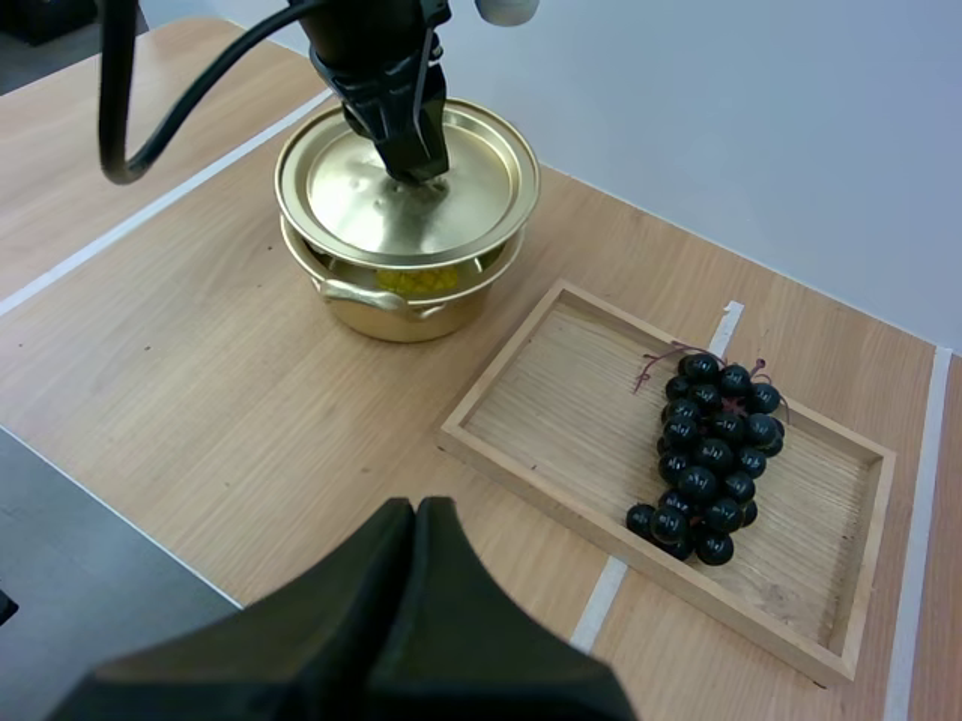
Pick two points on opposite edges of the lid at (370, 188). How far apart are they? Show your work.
Actual size ≈ 16.6 cm
Edge pixels: (277, 196), (538, 175)
Apparent size = √((538 − 277)² + (196 − 175)²) = 262 px
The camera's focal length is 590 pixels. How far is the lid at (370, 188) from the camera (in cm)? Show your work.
Distance = focal length × actual size / apparent size = 590 × 16.6 / 262 = 37.4 cm
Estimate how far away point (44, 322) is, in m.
0.401
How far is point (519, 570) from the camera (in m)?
0.340
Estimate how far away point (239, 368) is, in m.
0.397
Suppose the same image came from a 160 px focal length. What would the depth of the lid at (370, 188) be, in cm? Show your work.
Distance = focal length × actual size / apparent size = 160 × 16.6 / 262 = 10.1 cm
